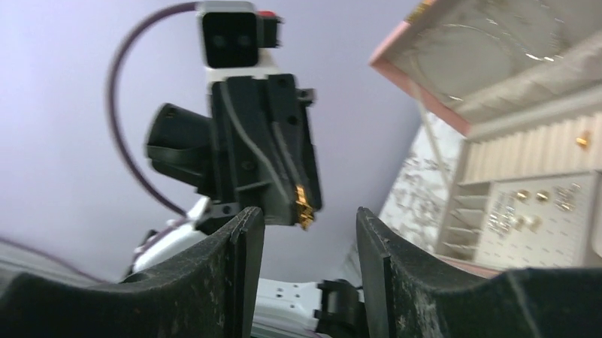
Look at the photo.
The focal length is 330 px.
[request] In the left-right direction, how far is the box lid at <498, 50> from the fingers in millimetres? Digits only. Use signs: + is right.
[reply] 181
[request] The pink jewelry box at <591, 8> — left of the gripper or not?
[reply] no
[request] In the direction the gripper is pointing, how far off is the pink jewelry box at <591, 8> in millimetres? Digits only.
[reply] 169
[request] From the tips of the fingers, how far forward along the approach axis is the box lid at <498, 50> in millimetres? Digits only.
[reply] 215
